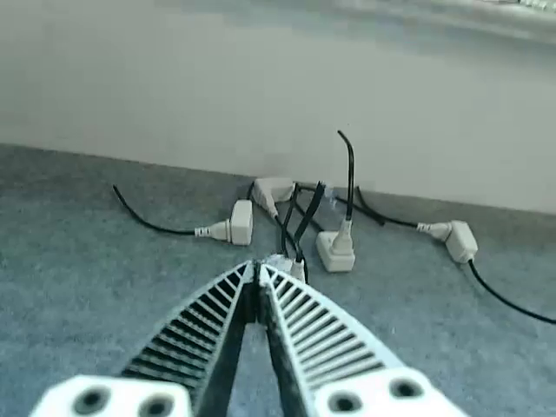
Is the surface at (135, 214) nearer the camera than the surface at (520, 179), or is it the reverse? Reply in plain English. Looking at the surface at (135, 214) and the surface at (520, 179), what sits nearer the lens is the surface at (135, 214).
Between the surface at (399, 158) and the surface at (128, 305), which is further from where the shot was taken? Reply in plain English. Between the surface at (128, 305) and the surface at (399, 158), the more distant from the lens is the surface at (399, 158).
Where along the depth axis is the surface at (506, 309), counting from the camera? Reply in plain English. The photo places the surface at (506, 309) at a depth of 15.2 inches.
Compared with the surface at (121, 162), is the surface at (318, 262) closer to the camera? yes
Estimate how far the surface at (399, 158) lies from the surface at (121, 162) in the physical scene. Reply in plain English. distance from the surface at (121, 162) to the surface at (399, 158) is roughly 14.8 inches
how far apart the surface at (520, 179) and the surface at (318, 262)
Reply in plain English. In the real scene, the surface at (520, 179) and the surface at (318, 262) are separated by 14.2 inches, point to point.
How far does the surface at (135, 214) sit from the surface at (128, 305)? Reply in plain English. Straight-line distance, the surface at (128, 305) to the surface at (135, 214): 5.1 inches.
